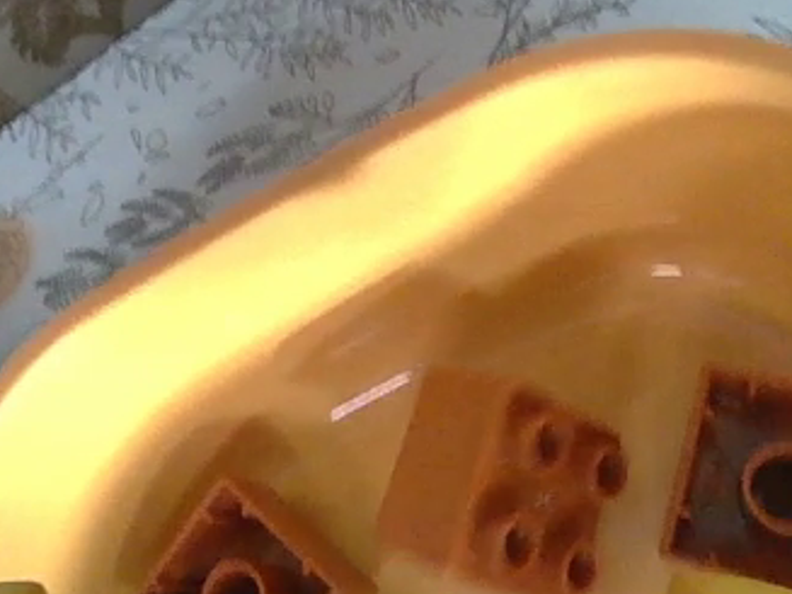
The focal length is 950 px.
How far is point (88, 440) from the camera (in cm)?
15.6
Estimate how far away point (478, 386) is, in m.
0.160
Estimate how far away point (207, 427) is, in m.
0.175
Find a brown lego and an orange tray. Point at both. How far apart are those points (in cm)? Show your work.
Brown lego: at (504, 478), depth ≈ 15.5 cm
Orange tray: at (601, 219), depth ≈ 16.1 cm
Difference across the image ≈ 4.6 cm
Depth difference = 16.1 − 15.5 = 0.6 cm
Total distance = √(difference across the image² + depth difference²) = √(4.6² + 0.6²) = 4.6 cm
